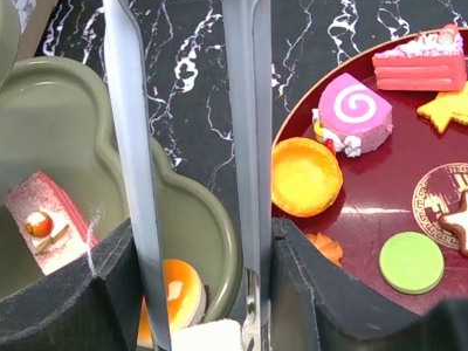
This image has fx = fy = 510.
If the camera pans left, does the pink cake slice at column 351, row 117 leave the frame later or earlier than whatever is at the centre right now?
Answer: earlier
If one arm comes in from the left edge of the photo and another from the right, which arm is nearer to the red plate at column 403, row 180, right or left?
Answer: right
